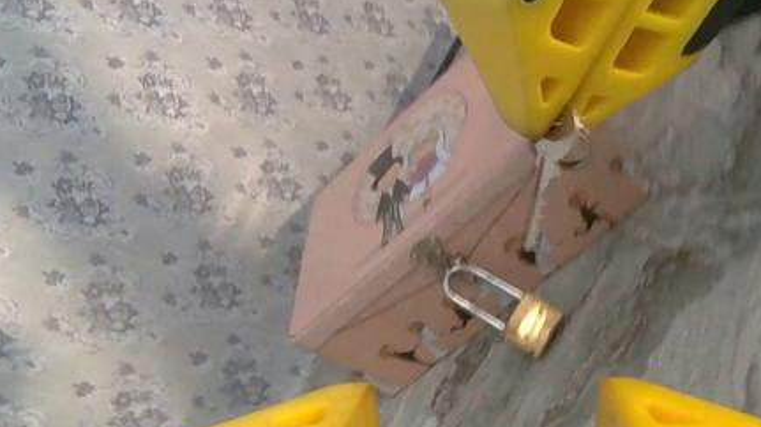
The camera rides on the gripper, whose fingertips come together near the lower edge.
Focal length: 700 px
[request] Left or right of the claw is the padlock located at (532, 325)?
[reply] right
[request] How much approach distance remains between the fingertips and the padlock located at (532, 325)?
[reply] roughly 247 mm
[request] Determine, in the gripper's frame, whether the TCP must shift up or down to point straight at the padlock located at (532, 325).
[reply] down
